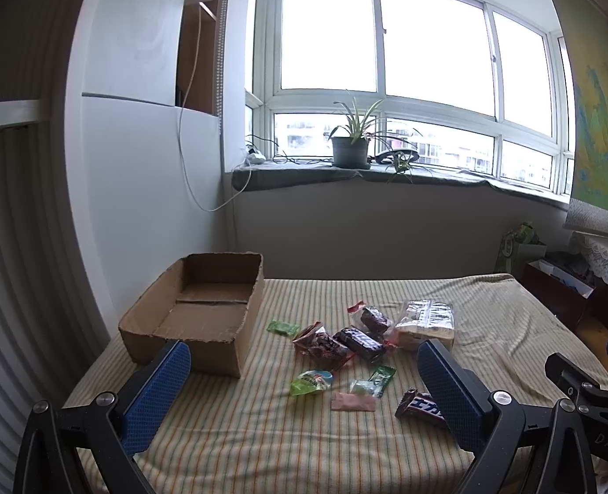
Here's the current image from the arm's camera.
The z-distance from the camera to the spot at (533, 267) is 71.2cm.
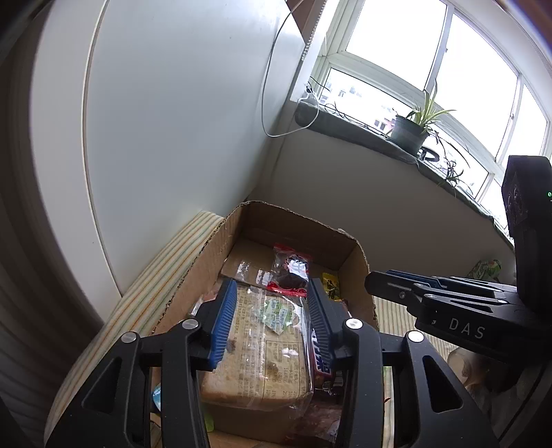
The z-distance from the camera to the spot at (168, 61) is 11.5cm.
